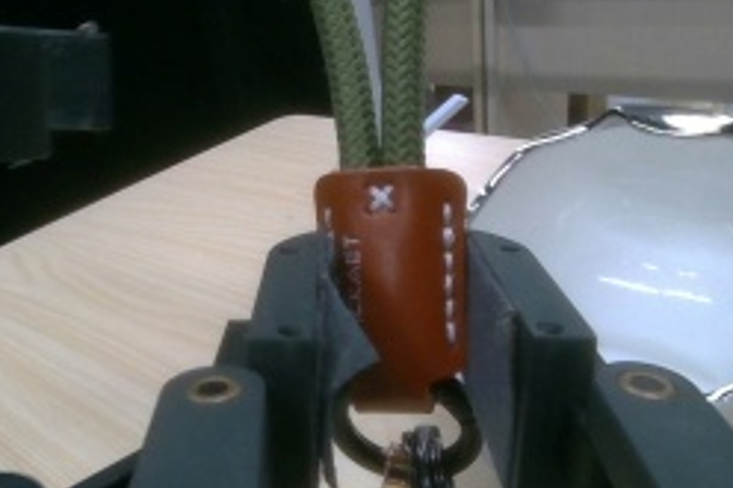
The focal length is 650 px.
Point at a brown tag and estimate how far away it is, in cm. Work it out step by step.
Position in the image: (385, 208)
Edge pixels: (391, 170), (391, 409)
Size in the image = 409 - 170 = 239 px
Actual size ≈ 3.4 cm
Distance = focal length * actual size / size in the image = 650 * 3.4 / 239 = 9.2 cm
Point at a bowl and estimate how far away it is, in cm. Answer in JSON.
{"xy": [696, 235], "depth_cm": 25.7}
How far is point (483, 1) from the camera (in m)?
1.604
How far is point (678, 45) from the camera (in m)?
1.440
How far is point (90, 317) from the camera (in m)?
0.386
